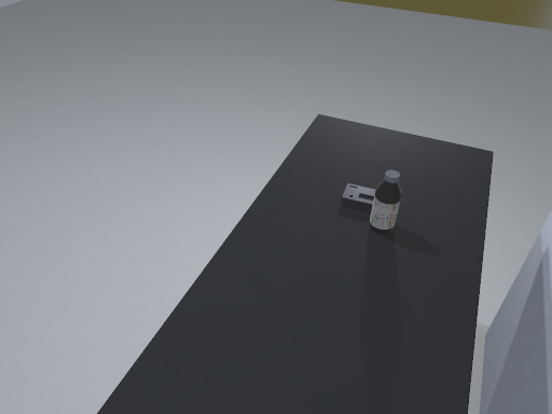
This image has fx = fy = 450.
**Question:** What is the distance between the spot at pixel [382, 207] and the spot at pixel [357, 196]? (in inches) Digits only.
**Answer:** 5

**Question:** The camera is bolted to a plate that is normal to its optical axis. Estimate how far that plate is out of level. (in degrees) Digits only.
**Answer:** 50

